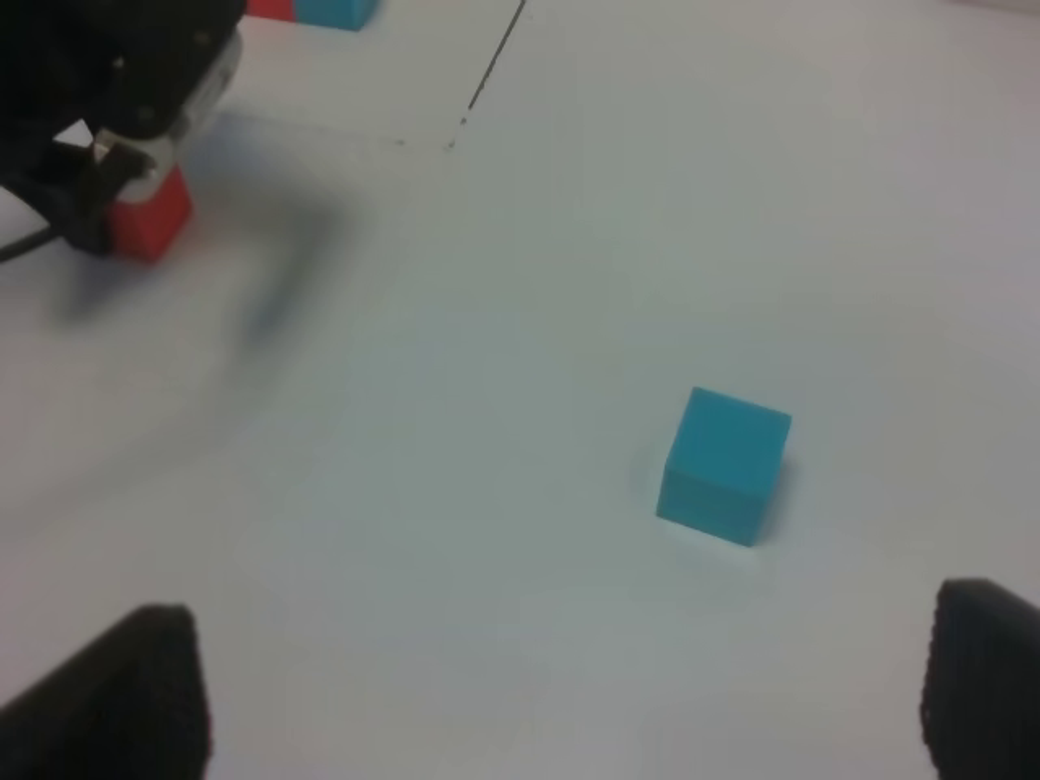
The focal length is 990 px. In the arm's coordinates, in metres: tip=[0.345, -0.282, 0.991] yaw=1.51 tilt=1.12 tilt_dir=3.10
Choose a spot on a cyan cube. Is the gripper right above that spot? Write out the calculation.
Cyan cube: at (727, 450)
Spot straight below the gripper: below the picture
Gap right in the picture ≈ 0.080 m
Gap up in the picture ≈ 0.187 m
Picture right, in the arm's axes = (cos(yaw), sin(yaw)) = (cos(1.51), sin(1.51)) = (0.061, 0.998)
Picture up, in the arm's axes = (-sin(yaw), cos(yaw)) = (-0.998, 0.061)
Move = gap right * picture right + gap up * picture up = 0.080 * (0.061, 0.998) + 0.187 * (-0.998, 0.061) = (-0.182, 0.091) m
New position = tip + move = (0.345, -0.282) + (-0.182, 0.091) = (0.163, -0.191) m
Distance to move = sqrt((-0.182)^2 + 0.091^2) = 0.203 m
Lined up (within 0.02 m)? 0.203 >= 0.02, so no
